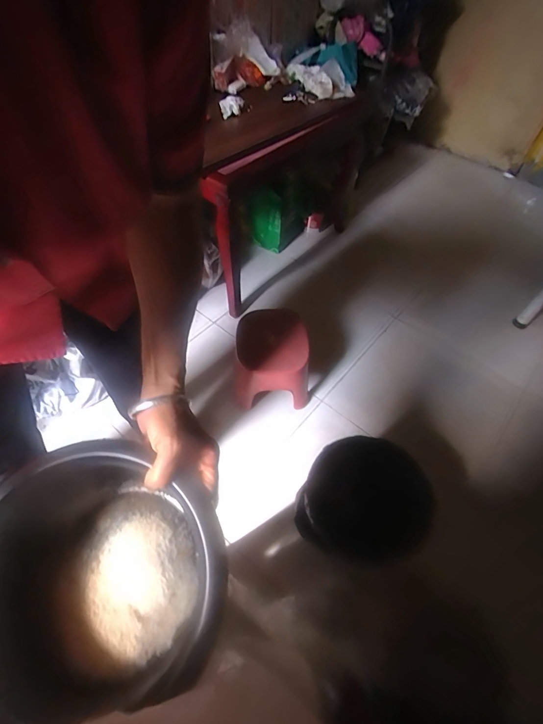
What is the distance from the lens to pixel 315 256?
4.968 feet

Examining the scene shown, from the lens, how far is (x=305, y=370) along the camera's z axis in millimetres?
1032

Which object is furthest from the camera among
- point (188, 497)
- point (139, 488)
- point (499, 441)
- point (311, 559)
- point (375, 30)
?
point (375, 30)

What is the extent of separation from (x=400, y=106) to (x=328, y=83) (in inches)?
23.03

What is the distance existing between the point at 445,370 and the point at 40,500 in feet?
4.17

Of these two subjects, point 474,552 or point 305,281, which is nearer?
point 474,552

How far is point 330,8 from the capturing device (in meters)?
1.32

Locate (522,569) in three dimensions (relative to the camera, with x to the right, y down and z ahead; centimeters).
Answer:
(61.0, 50.5, 86.8)

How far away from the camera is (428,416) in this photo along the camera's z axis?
4.324 ft

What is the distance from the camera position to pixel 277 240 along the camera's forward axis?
4.767 feet

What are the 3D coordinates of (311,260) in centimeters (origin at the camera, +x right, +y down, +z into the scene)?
(17.1, -42.9, 151.3)

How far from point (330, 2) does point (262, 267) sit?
0.98m

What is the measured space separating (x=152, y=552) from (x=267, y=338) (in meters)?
0.69

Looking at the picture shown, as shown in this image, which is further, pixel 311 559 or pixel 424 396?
pixel 424 396

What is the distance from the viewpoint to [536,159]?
1782mm

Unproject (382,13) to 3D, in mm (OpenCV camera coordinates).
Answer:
(403, -1260, 1291)

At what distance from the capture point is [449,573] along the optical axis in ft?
3.05

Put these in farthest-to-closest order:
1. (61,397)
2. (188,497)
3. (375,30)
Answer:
1. (375,30)
2. (61,397)
3. (188,497)

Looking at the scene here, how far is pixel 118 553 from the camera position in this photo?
0.41m

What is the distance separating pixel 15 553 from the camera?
0.42m

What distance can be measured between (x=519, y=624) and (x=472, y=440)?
551 mm

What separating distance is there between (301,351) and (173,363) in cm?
62.3

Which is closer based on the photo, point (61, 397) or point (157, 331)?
point (157, 331)
